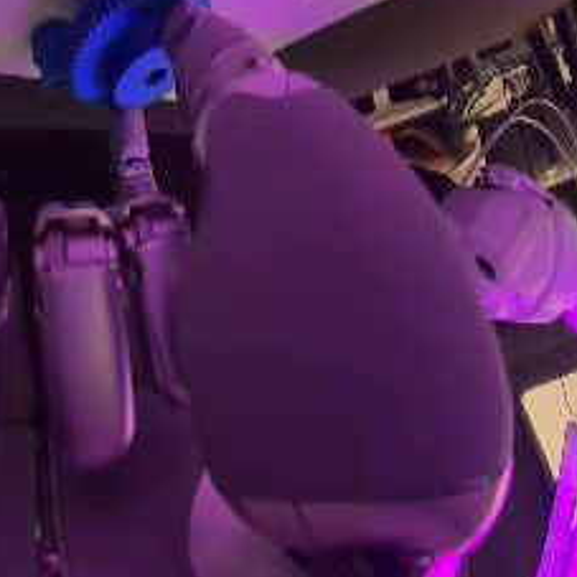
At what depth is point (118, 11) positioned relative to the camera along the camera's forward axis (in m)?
0.093

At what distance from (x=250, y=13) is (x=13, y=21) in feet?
0.404

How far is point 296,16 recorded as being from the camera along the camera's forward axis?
0.605ft

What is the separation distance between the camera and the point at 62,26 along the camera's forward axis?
0.098 metres

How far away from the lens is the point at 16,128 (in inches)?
7.85

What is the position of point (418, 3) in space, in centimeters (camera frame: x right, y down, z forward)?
(11.2, -17.0, 22.3)

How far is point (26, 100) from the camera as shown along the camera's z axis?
6.35 inches

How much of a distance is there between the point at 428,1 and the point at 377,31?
0.170ft

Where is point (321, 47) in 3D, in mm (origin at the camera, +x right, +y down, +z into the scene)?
(33, -159, 257)

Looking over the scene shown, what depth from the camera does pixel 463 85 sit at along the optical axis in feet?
4.037

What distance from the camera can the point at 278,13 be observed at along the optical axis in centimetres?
17.3

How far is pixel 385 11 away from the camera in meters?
0.221

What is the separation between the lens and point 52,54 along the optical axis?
99 millimetres

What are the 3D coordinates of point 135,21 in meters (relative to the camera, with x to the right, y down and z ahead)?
(-0.056, -0.078, 0.101)
